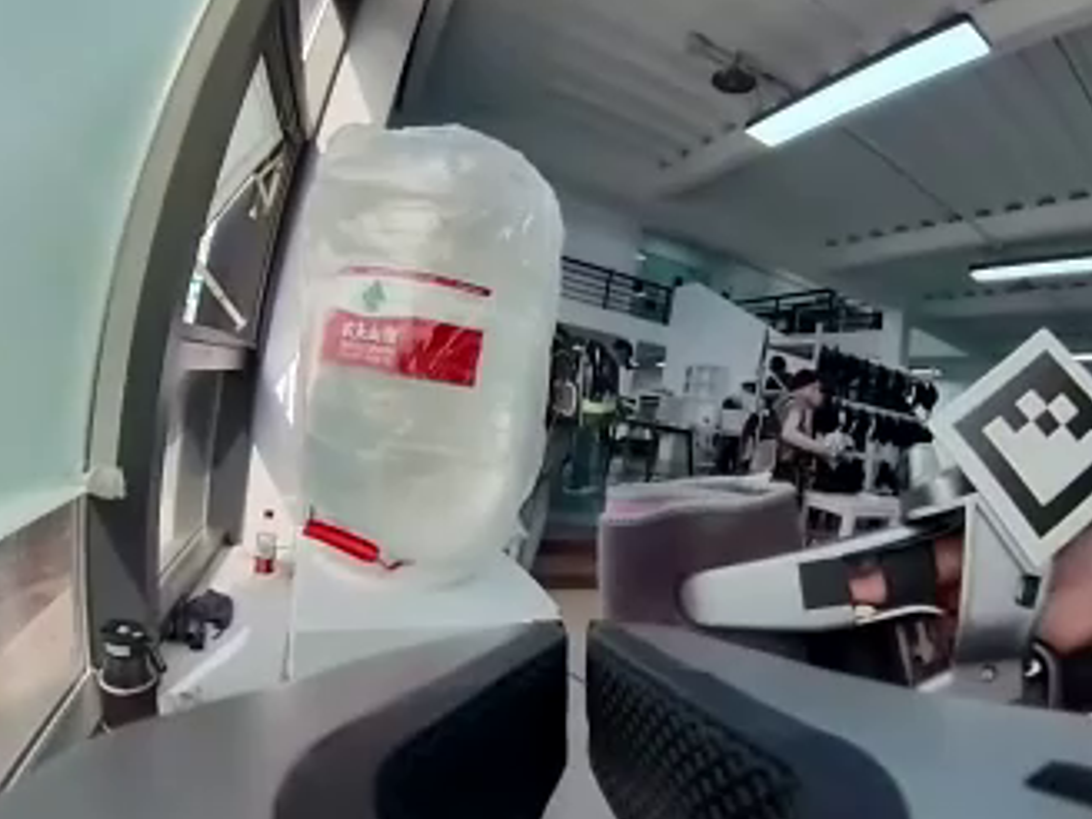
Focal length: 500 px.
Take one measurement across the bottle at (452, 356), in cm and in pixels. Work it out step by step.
Actual size ≈ 25.1 cm
Edge pixels: (304, 356), (547, 356)
Size in pixels = 547 - 304 = 243 px
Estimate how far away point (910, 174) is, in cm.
281.3
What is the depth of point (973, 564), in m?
0.141
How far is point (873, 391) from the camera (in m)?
3.965
